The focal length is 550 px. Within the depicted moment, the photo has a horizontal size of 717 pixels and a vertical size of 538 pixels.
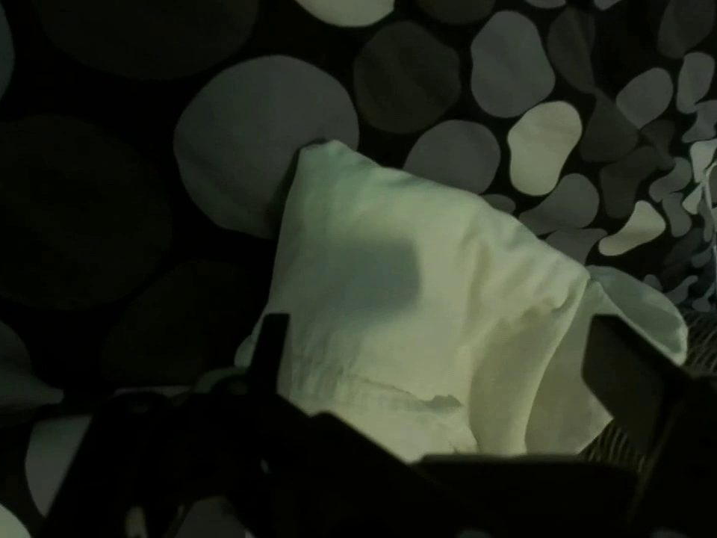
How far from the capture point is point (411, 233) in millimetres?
233

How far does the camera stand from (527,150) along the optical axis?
0.305 m

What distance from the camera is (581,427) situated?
0.886ft

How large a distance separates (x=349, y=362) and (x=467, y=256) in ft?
0.241

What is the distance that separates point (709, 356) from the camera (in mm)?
401

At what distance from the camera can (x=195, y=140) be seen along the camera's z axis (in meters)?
0.225

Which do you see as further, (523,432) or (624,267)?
(624,267)

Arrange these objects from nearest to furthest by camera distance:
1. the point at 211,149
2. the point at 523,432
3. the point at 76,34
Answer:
1. the point at 76,34
2. the point at 211,149
3. the point at 523,432

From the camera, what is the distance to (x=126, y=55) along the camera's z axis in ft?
0.671

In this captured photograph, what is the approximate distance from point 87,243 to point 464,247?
6.23 inches

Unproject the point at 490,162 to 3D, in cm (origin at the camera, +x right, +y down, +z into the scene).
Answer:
(7.0, -5.7, 29.5)

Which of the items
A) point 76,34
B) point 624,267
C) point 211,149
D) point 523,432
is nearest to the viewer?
point 76,34

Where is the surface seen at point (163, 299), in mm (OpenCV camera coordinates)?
(-86, 13, 238)

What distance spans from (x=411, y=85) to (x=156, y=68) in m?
0.117

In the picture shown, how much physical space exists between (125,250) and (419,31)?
0.545ft

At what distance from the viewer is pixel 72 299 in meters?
0.218

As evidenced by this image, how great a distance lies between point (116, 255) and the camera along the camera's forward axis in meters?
0.222

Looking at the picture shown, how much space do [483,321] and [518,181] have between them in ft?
0.299

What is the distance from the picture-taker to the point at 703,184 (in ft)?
1.504

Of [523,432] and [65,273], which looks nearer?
[65,273]

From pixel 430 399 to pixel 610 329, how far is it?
11.1cm

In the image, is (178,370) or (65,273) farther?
(178,370)

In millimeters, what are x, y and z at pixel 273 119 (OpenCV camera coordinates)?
(-37, -66, 238)
